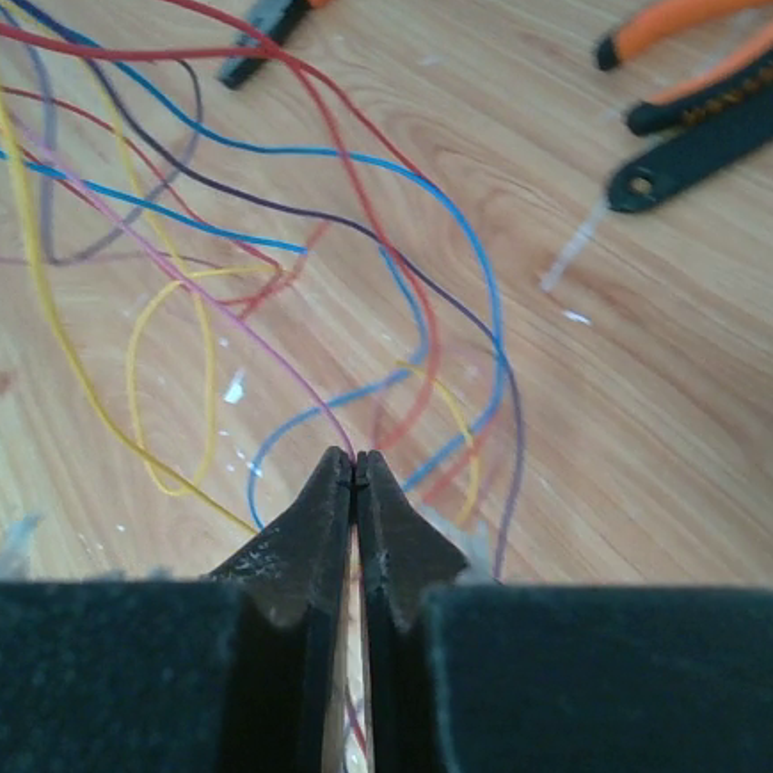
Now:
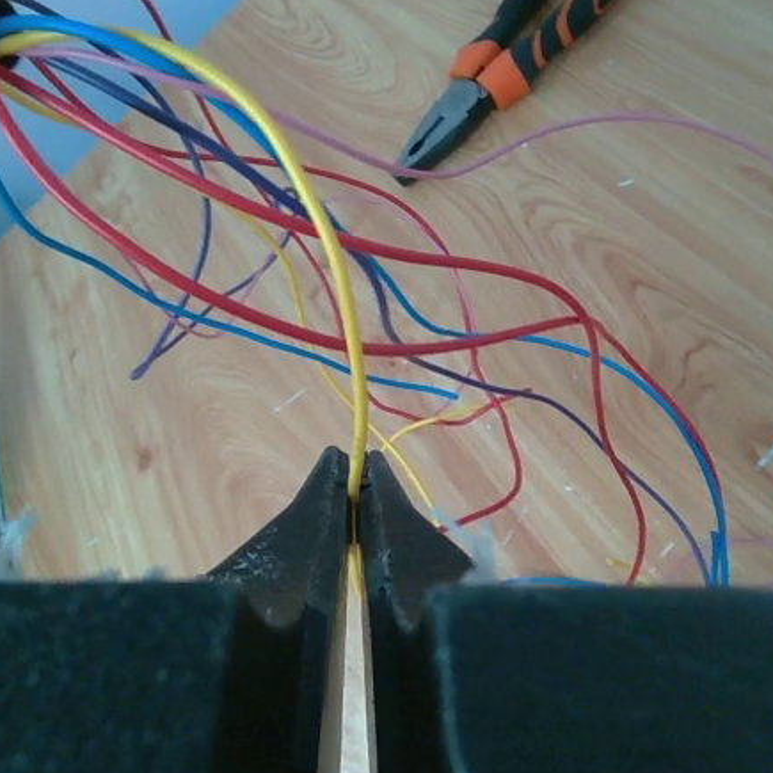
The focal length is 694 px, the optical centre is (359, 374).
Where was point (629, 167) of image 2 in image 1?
[430, 47]
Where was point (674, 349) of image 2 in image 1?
[471, 201]
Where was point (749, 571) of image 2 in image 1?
[535, 378]
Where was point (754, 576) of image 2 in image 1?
[540, 382]
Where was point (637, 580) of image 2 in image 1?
[446, 404]
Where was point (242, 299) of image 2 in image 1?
[87, 218]
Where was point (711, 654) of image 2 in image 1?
on the gripper
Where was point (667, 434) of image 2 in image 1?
[467, 275]
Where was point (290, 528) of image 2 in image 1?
on the gripper
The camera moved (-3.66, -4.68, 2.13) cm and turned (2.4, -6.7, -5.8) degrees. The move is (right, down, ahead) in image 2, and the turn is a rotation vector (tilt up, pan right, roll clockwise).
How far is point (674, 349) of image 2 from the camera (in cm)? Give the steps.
In image 1: (471, 201)
Lens distortion: small
Corrected for the turn = (471, 201) rotated by (-2.4, 6.7, 5.8) degrees = (571, 244)
Shift in y = 244 - 349 = -105 px
Pixels from centre = 244 - 374 = -130 px
Depth = (focal length · move down - pixels from centre · move ahead) / shift = (694 · (-4.68) - (-130) · 2.13) / (-105) = (-3247.92 - (-276.9)) / (-105) = -2971.02 / (-105) = 28.3 cm
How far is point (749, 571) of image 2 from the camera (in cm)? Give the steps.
In image 1: (535, 378)
Lens distortion: small
Corrected for the turn = (535, 378) rotated by (-2.4, 6.7, 5.8) degrees = (622, 430)
Shift in y = 430 - 571 = -141 px
Pixels from centre = 430 - 374 = 56 px
Depth = (focal length · move down - pixels from centre · move ahead) / shift = (694 · (-4.68) - 56 · 2.13) / (-141) = (-3247.92 - 119.28) / (-141) = -3367.2 / (-141) = 23.9 cm
